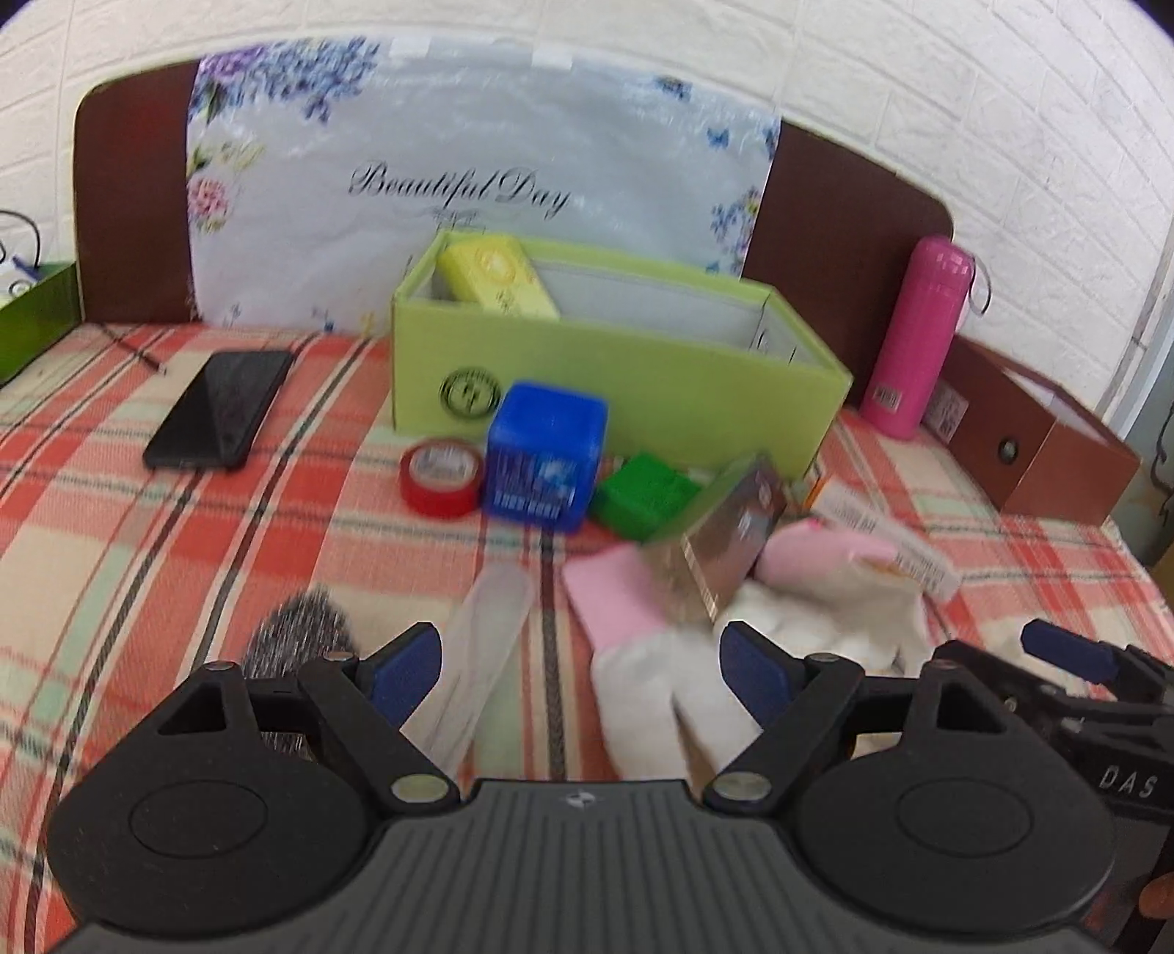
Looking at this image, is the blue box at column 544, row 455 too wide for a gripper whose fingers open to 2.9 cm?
yes
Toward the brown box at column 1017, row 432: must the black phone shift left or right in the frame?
right
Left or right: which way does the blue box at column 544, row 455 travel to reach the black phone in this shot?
left
